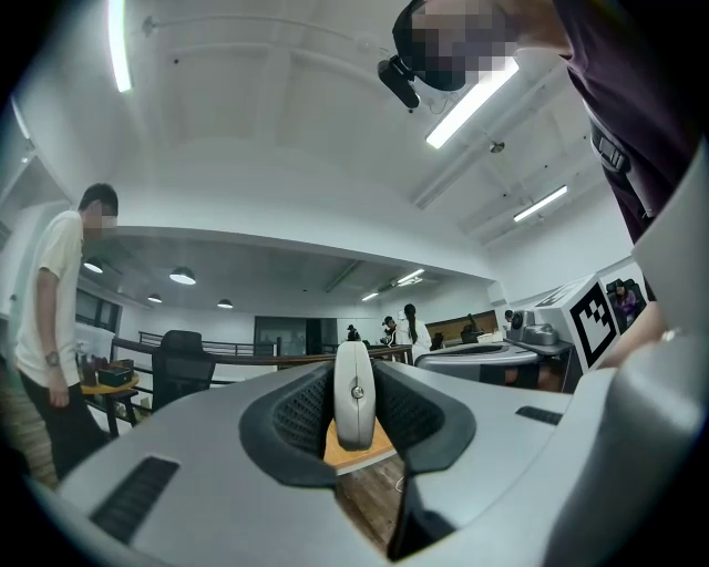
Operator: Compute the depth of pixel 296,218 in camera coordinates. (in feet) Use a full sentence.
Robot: The distance from the camera to pixel 296,218 comes out to 6.7 ft.
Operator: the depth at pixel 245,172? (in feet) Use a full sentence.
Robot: Relative to the camera, pixel 245,172 sits at a depth of 6.2 ft.
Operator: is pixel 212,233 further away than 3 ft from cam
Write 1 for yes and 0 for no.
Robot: 1
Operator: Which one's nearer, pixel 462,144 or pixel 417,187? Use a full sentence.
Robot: Between pixel 417,187 and pixel 462,144, the nearer to the camera turns out to be pixel 462,144.
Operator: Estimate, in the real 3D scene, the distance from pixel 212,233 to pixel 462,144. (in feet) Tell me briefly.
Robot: As the crow flies, pixel 212,233 to pixel 462,144 is 12.6 ft.
